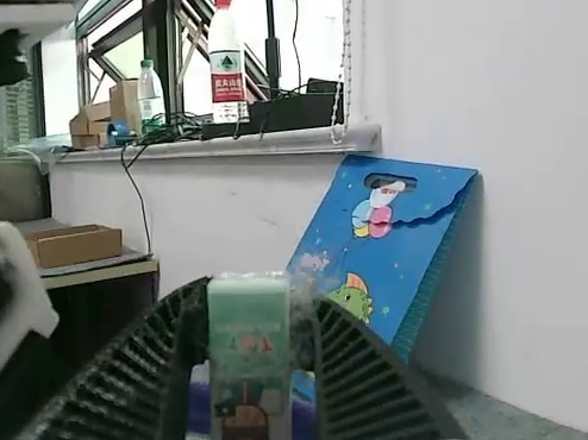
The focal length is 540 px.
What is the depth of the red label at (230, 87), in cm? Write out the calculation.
True size ≈ 5.6 cm
Edge pixels: (212, 87), (243, 87)
Size in the image = 243 - 212 = 31 px
Distance from the camera = focal length · true size / size in the image = 540 · 5.6 / 31 = 97.5 cm
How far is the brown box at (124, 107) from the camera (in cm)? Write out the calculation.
True size ≈ 11.7 cm
Edge pixels: (122, 81), (126, 125)
Size in the image = √((126 - 122)² + (125 - 81)²) = 44 px
Distance from the camera = focal length · true size / size in the image = 540 · 11.7 / 44 = 143.6 cm
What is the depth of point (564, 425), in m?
0.465
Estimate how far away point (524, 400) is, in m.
0.495
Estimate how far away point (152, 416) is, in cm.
8.5
